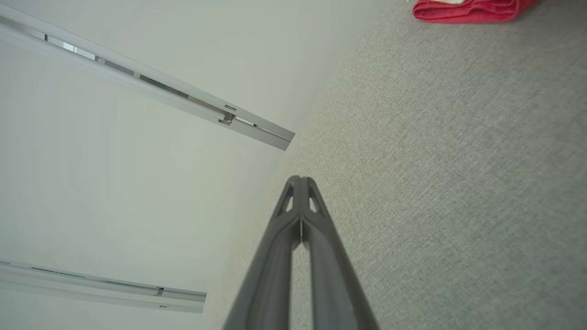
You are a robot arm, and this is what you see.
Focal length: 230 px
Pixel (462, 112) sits 151 mm from the camera.
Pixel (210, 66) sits 572 mm from the camera.
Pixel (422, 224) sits 151 mm from the camera.
